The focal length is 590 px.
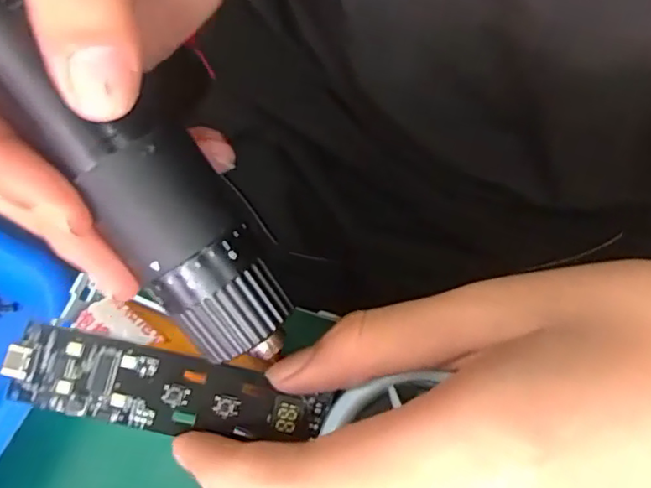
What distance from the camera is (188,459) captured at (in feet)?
0.518

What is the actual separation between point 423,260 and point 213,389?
245 millimetres

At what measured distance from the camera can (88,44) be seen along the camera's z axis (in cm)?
13.0

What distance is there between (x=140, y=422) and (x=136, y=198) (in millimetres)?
67

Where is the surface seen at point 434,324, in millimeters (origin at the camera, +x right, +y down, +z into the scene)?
(29, 21, 156)

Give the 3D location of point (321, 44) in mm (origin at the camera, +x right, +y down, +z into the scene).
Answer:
(-2, -117, 349)

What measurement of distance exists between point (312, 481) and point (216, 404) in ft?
0.162

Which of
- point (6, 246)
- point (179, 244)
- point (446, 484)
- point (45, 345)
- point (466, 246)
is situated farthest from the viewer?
point (466, 246)

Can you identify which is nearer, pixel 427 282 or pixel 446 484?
pixel 446 484

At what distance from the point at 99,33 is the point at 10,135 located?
0.040 metres

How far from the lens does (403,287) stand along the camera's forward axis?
0.396 meters

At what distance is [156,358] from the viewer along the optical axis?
175mm

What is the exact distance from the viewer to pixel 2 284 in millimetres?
237

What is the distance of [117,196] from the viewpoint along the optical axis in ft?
0.489

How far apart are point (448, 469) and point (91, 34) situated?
0.119 m

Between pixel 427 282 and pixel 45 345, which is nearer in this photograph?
pixel 45 345

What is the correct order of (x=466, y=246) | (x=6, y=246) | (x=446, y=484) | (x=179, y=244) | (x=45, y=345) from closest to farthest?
(x=446, y=484)
(x=179, y=244)
(x=45, y=345)
(x=6, y=246)
(x=466, y=246)

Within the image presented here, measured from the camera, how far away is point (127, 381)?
6.83 inches

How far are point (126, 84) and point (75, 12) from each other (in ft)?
0.057

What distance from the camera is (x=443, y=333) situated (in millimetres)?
155

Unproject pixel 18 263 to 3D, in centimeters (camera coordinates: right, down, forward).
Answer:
(-12.1, 0.8, 23.6)

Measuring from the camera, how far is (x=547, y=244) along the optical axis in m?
0.371

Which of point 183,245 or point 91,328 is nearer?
point 183,245
